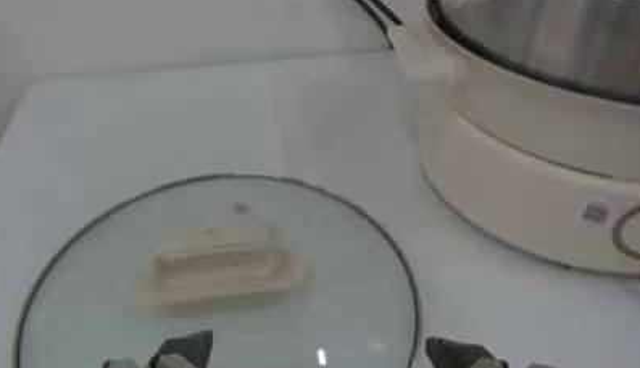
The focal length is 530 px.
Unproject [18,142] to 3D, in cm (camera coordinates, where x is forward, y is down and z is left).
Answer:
(51.7, -4.1, 30.1)

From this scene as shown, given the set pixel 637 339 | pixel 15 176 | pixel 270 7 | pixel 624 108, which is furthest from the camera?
pixel 270 7

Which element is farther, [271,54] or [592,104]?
[271,54]

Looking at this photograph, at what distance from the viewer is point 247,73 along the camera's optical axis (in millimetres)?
637

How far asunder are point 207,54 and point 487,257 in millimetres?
407

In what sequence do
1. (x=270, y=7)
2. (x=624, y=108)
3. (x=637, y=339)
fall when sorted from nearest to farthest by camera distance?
1. (x=624, y=108)
2. (x=637, y=339)
3. (x=270, y=7)

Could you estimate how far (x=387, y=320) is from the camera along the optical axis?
1.177 feet

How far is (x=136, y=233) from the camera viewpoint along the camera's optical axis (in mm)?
414

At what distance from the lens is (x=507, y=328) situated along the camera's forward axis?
0.36 m

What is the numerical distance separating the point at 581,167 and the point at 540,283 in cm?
9.4

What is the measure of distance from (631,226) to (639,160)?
0.05 metres

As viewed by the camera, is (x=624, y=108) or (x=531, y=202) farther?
(x=531, y=202)

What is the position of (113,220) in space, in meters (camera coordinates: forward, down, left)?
(0.425, 0.030, 0.169)

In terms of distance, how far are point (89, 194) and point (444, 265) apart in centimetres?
30.5

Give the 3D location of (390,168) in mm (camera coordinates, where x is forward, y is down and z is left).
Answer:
(502, -13, -65)

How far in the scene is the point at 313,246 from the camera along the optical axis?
0.41 m

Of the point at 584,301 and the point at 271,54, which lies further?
the point at 271,54

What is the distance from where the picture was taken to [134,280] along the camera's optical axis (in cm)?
37.5

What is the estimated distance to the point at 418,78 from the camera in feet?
1.26

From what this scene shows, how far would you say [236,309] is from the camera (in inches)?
14.15

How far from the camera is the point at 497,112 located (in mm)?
371

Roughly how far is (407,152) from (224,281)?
24.8cm

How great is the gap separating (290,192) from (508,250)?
18.3 cm
